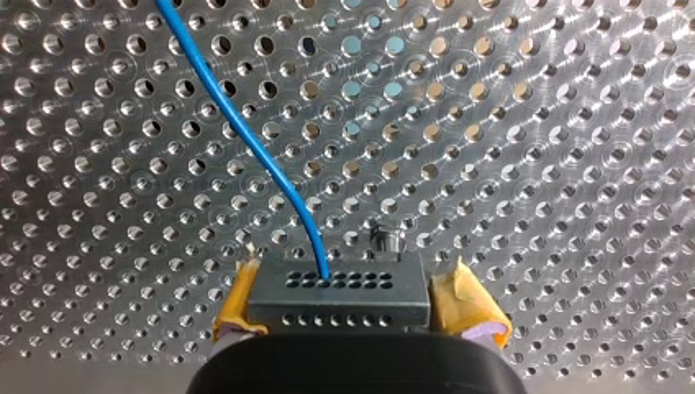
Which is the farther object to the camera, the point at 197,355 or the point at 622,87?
the point at 197,355

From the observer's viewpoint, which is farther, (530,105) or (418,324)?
(530,105)

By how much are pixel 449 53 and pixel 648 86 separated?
9.3 cm

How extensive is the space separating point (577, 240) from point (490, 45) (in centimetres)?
11.6

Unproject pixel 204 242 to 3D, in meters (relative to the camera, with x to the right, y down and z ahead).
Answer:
(-0.082, 0.018, 0.278)

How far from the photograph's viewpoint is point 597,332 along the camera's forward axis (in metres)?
0.292

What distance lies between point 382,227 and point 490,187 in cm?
6.0

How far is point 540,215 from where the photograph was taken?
261 mm

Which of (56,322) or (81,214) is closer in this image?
(81,214)

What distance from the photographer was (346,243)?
274 millimetres

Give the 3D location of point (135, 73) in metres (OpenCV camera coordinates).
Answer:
(-0.103, -0.066, 0.238)

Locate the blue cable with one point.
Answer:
[248, 133]

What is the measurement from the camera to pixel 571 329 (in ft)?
0.957

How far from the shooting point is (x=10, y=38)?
0.233m

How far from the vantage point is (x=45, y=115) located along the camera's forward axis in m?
0.249

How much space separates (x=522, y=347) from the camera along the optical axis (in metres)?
0.300

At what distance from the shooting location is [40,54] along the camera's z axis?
23.6 cm

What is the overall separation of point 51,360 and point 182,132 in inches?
7.47

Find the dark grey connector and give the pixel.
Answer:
(340, 299)
